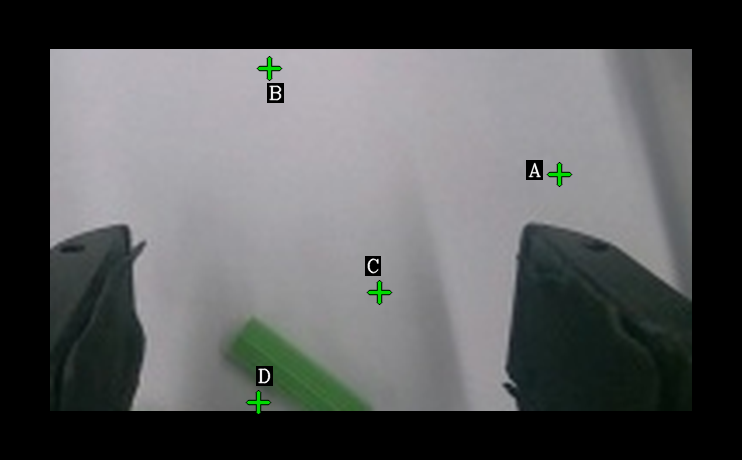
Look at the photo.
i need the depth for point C 12.7cm
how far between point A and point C 3.6cm
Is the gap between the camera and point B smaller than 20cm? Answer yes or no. yes
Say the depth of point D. 12.3cm
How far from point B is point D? 5.7cm
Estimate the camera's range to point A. 13.2cm
